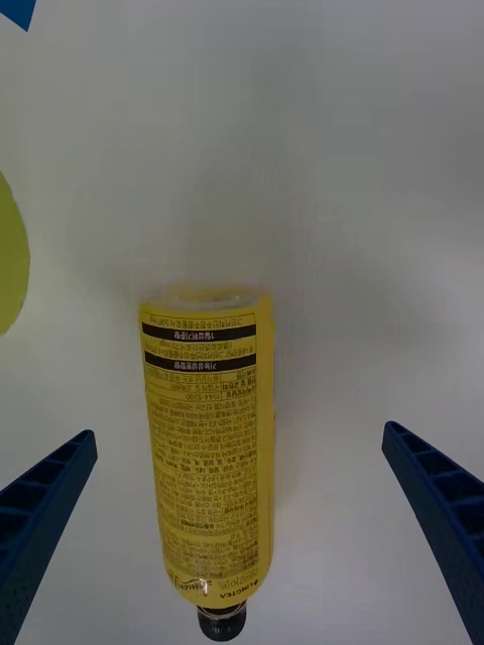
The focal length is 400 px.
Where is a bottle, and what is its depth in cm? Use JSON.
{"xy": [209, 375], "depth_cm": 16.1}
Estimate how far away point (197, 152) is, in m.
0.199
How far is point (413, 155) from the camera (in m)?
0.167
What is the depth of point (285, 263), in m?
0.199
